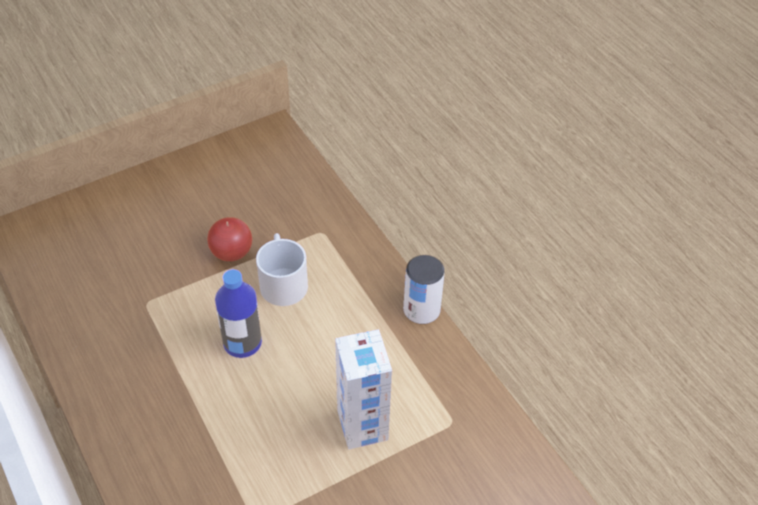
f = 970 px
the depth at the can at (423, 289)? Reply in plain English.
It's roughly 1.65 m from the lens.

farther from camera: the box at (363, 388) than the mug at (281, 264)?
nope

From the camera's viewpoint, is point (253, 194) closer in than the bottle at (238, 316)?
nope

From the camera, how far is point (442, 248)? Reply in plain English.
Estimated at 2.74 m.

More than 1 m between the camera and point (225, 345)?
yep

What's the range from the camera to point (397, 414)? Reply in plain English.
Around 1.62 m.

What's the z-distance of point (350, 339) from the camera? Reply in plain English.
Roughly 1.46 m from the viewpoint.

